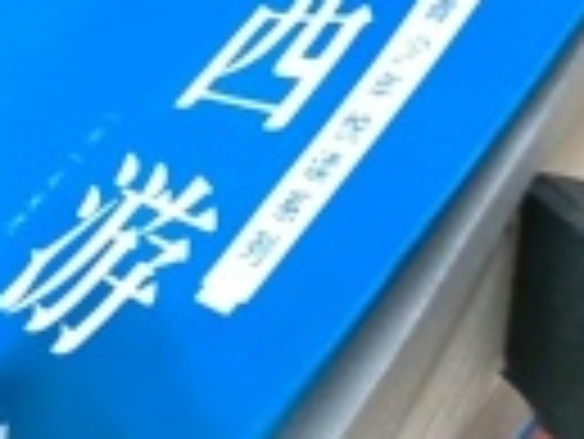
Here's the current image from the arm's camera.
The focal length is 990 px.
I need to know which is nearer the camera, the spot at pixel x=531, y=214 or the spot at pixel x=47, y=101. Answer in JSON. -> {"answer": "spot at pixel x=531, y=214"}
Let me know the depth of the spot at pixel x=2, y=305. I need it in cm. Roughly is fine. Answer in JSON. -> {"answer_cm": 11}
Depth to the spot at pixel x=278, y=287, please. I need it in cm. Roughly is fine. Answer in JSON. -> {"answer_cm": 10}
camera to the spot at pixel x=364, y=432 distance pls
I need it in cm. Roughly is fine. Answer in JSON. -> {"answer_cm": 10}
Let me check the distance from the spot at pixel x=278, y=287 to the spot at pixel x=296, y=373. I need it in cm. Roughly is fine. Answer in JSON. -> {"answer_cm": 1}
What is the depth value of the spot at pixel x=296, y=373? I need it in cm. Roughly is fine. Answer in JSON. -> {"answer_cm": 9}
